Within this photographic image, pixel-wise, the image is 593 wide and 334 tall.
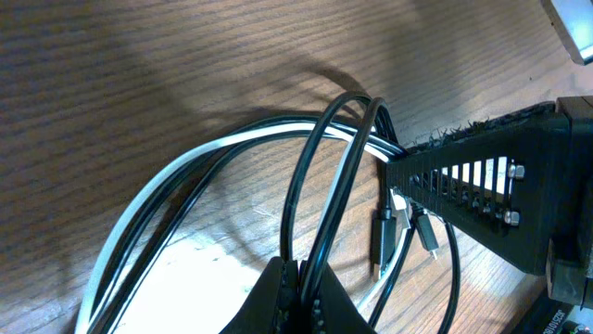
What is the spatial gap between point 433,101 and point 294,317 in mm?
174

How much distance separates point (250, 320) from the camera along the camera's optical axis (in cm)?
5.9

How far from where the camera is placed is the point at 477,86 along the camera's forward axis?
0.226 metres

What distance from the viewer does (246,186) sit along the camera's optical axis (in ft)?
0.446

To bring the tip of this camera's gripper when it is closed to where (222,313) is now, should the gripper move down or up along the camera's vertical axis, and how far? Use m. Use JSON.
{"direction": "down", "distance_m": 0.032}

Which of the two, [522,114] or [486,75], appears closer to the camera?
[522,114]

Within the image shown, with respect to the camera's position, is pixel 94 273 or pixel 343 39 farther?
pixel 343 39

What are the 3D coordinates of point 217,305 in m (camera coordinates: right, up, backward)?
(-0.036, -0.061, -0.133)

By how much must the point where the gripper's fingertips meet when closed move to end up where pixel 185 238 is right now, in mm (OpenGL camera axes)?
(-45, 4, -28)

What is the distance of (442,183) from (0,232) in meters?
0.175

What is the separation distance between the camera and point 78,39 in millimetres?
100

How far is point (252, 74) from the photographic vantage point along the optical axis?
13.3cm

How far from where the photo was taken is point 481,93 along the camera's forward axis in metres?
0.229

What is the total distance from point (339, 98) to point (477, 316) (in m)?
0.238

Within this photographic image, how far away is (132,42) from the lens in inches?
4.25

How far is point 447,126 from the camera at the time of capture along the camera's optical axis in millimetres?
209

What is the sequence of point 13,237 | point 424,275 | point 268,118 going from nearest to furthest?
1. point 13,237
2. point 268,118
3. point 424,275

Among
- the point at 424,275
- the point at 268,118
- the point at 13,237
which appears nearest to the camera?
the point at 13,237

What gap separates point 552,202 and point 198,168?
13.5 centimetres

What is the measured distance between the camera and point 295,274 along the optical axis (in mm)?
82

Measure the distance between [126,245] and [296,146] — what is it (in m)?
0.082

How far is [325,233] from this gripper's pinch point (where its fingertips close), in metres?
0.023

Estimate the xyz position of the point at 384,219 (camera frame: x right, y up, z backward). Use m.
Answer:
(0.050, -0.030, -0.175)

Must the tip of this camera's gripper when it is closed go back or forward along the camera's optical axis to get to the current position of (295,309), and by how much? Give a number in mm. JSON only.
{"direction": "back", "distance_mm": 21}

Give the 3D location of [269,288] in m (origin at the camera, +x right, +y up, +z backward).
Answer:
(-0.007, -0.029, -0.072)

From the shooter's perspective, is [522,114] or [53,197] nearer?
[53,197]
